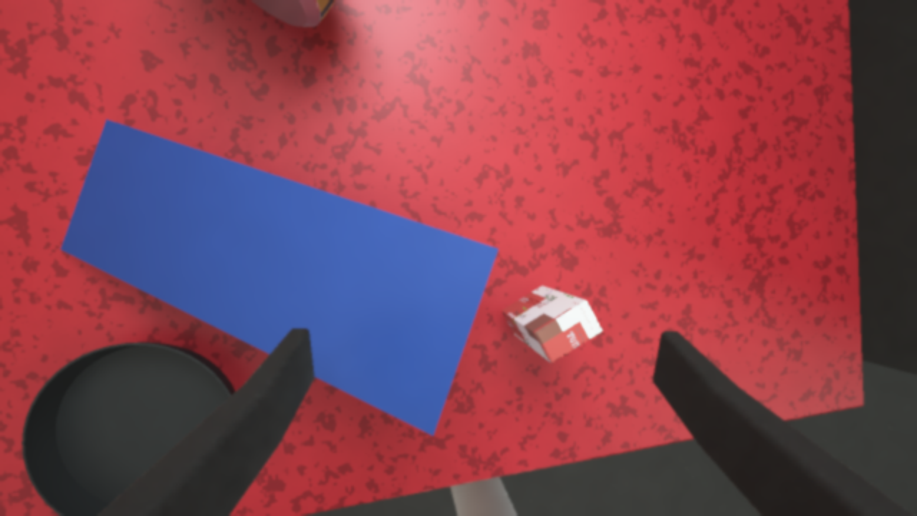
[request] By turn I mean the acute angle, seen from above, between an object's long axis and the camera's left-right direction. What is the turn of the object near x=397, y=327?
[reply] 20 degrees
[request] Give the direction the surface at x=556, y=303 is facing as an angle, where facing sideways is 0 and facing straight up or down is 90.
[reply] 0 degrees
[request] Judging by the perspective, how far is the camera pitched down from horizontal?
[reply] 80 degrees
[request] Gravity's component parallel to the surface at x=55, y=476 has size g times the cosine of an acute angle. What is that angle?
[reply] 15 degrees
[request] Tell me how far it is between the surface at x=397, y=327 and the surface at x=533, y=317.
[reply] 3.1 in
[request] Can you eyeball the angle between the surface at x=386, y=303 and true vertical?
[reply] 62 degrees
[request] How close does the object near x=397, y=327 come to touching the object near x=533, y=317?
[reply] 1.5 in
